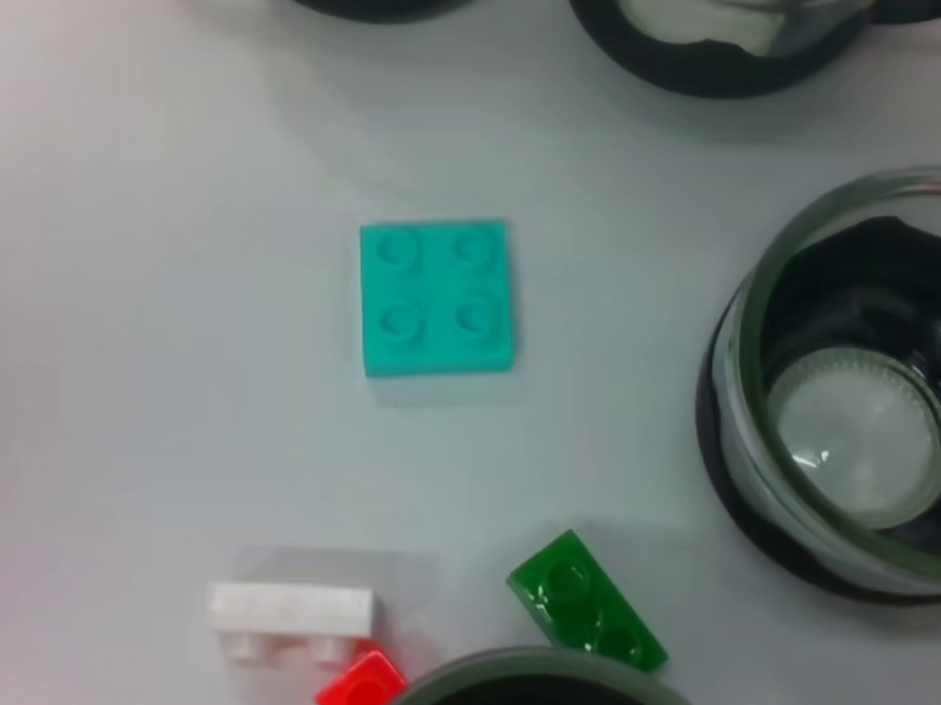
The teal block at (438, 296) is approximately 1.3in in width.
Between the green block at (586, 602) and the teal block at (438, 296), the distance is 2.8in.
